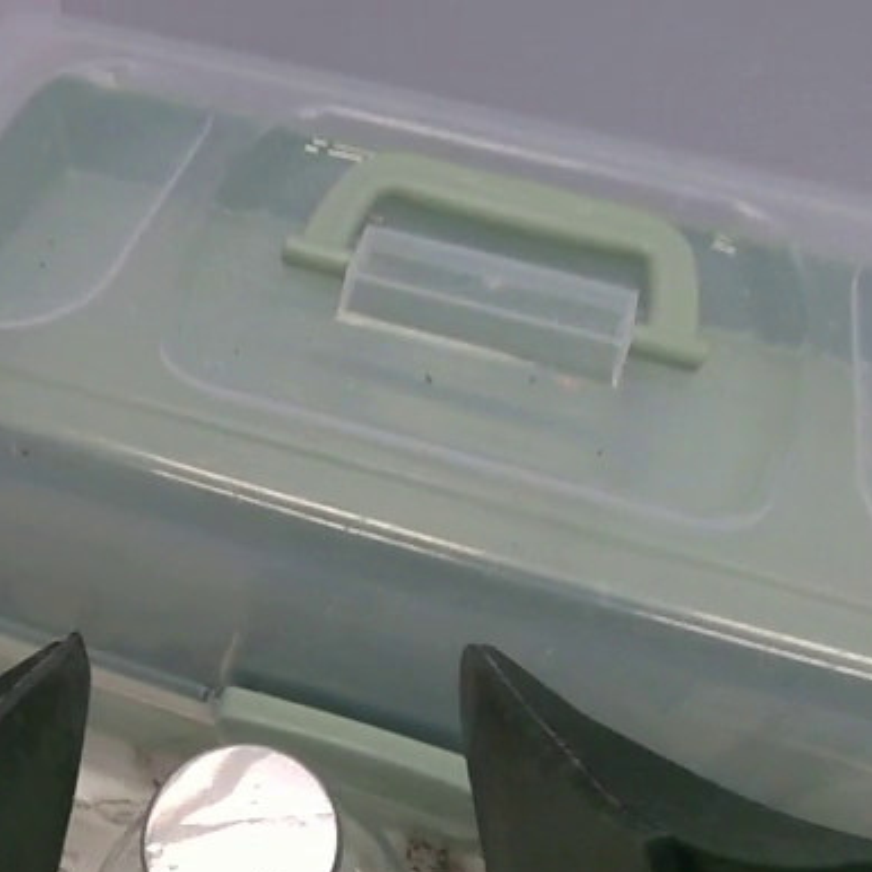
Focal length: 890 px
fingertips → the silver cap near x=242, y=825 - 0.026 m
